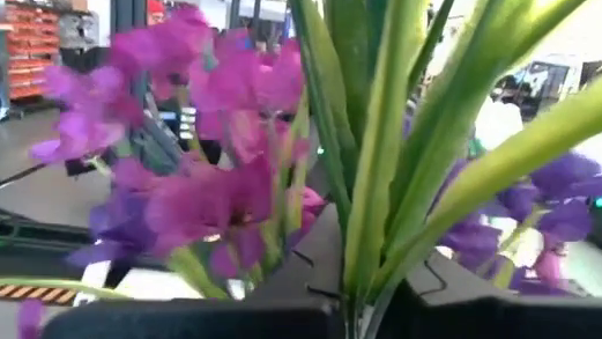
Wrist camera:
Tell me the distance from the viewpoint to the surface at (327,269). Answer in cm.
roughly 6.7 centimeters
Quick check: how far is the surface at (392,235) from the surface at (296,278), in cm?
roughly 2.5 centimeters
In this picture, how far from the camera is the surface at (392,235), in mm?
roughly 79 millimeters
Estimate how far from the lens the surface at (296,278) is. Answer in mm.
roughly 64 millimeters
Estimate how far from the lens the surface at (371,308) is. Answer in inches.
roughly 3.0 inches
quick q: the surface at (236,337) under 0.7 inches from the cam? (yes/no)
no
